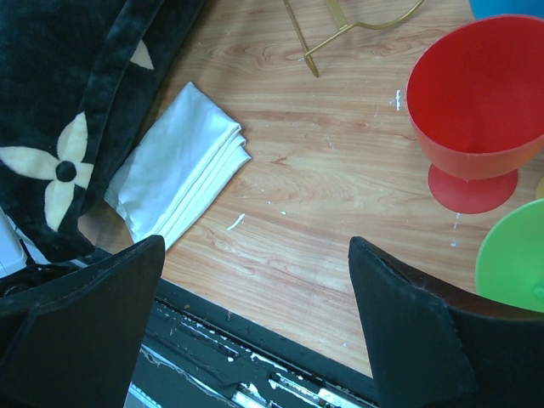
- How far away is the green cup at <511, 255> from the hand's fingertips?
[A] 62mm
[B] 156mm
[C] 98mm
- B
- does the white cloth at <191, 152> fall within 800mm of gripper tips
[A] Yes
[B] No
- A
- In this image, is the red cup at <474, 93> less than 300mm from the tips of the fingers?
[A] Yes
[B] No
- A
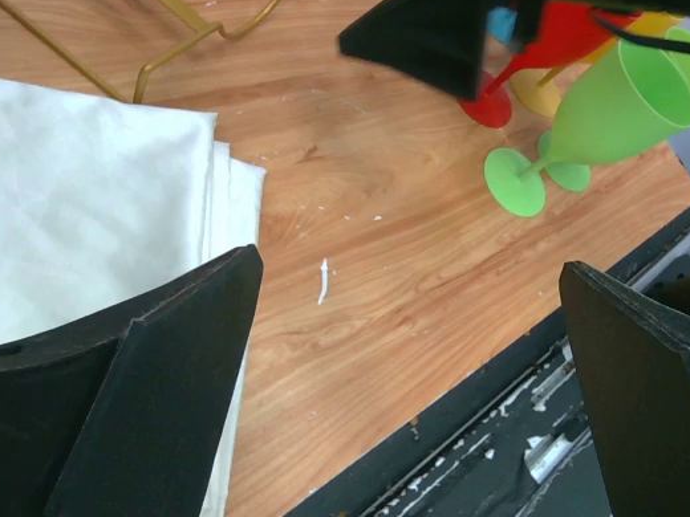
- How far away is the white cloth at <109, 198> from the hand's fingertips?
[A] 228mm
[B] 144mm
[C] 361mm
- A
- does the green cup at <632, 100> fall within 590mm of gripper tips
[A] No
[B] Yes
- B
